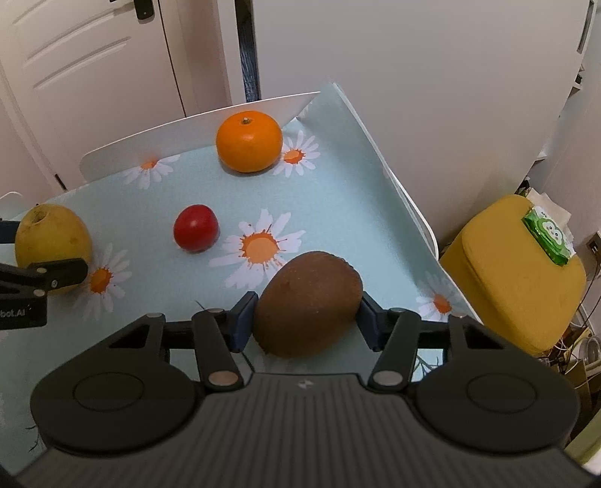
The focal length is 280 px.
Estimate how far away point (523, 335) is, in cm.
44.5
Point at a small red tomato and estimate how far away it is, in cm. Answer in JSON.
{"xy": [197, 226], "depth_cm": 18.0}
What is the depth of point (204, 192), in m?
0.232
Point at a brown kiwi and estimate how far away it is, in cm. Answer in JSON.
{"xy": [305, 309], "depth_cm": 11.5}
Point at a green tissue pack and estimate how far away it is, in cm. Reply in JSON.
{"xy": [541, 226], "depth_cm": 57.4}
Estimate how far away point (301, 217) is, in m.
0.214
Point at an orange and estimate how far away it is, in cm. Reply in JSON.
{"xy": [249, 139], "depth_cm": 21.8}
